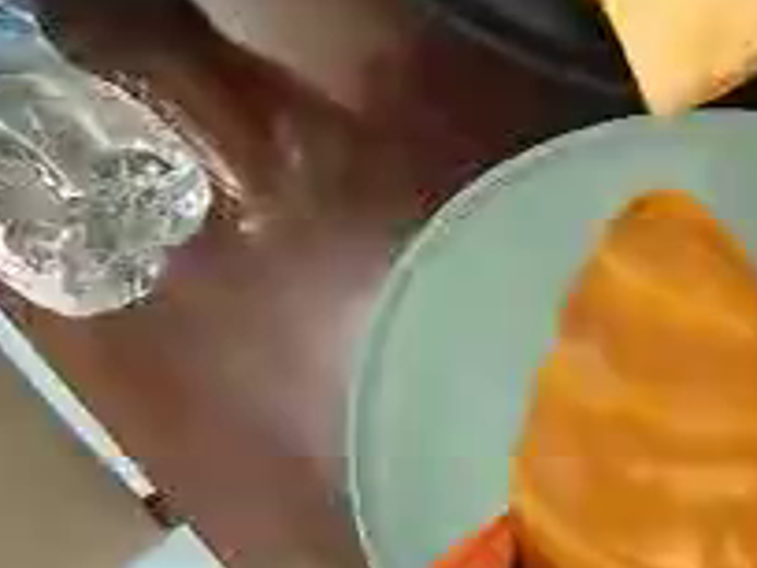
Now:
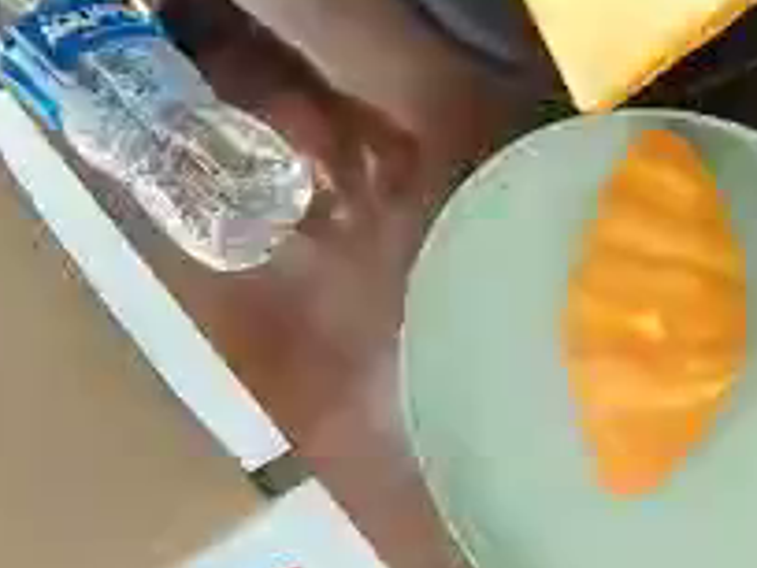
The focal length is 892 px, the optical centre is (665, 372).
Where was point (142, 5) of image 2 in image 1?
out of view
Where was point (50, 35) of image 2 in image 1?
out of view
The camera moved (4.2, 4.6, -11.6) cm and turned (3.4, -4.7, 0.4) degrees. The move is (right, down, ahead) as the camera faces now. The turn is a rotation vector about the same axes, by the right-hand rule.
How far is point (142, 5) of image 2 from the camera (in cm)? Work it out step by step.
Same point in image 1: out of view, so can't triangulate
Estimated depth: about 43.4 cm
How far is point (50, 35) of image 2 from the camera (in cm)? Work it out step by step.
Same point in image 1: out of view, so can't triangulate
Estimated depth: about 38.6 cm
